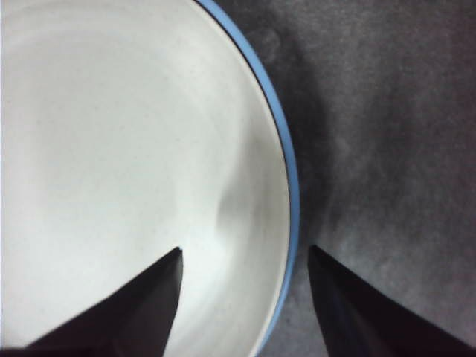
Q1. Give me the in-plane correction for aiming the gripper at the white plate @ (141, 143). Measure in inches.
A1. Jog 1.9 inches left and 1.2 inches up.

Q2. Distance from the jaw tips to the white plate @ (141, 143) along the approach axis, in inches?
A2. Roughly 2.0 inches.

